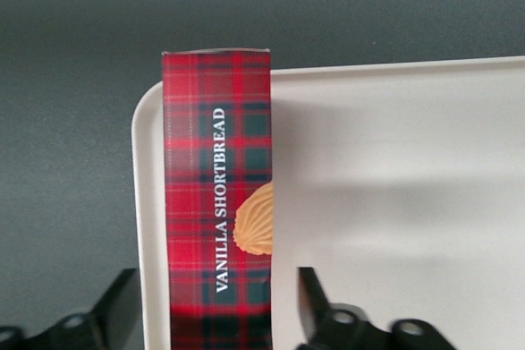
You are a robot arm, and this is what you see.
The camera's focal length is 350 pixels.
Up or down relative to the camera picture to get the arm pointing at the red plaid cookie box seen at (218, 205)?
Up
Which direction and how far sideways to align the fingertips with the red plaid cookie box seen at (218, 205)? Roughly is fine.
Right 3 mm
